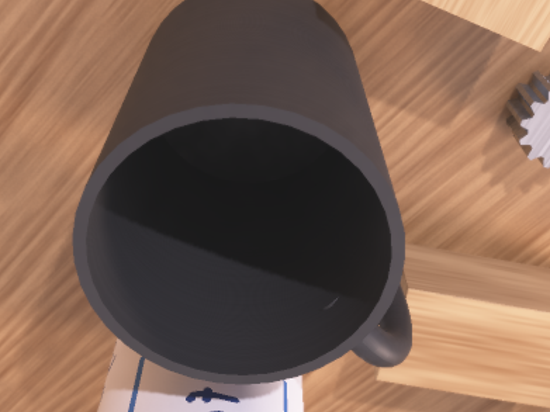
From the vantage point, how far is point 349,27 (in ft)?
0.830

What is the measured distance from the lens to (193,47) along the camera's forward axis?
191 millimetres

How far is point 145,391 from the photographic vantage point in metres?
0.215

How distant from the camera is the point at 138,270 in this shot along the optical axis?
0.660 feet

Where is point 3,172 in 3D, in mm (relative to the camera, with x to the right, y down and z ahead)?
(-99, -12, 278)

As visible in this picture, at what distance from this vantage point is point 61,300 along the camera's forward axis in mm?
306

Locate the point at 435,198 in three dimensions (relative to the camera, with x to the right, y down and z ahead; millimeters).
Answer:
(59, -2, 285)

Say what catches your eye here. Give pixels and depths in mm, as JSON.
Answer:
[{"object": "mug", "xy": [245, 198], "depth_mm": 265}, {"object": "block", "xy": [497, 328], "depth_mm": 275}]

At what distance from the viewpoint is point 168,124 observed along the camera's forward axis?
0.155 m

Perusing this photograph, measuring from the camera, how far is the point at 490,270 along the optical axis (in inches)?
11.35

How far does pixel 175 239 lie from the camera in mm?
228
